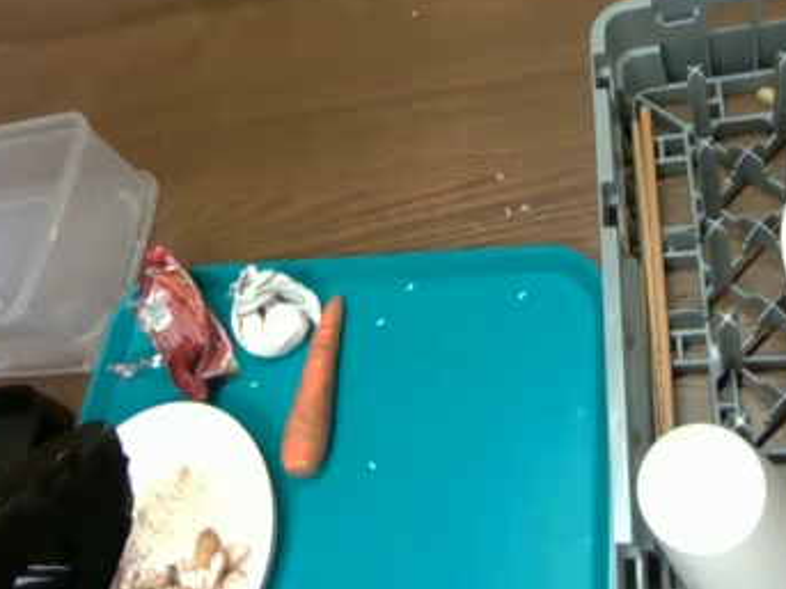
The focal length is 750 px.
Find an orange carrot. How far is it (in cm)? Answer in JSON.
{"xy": [310, 422], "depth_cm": 49.5}
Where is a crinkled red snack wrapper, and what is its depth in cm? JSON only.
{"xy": [177, 319], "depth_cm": 58.7}
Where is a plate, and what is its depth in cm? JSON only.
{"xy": [182, 434], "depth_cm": 53.5}
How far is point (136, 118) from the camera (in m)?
0.755
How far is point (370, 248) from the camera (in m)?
0.581
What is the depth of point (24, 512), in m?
0.073
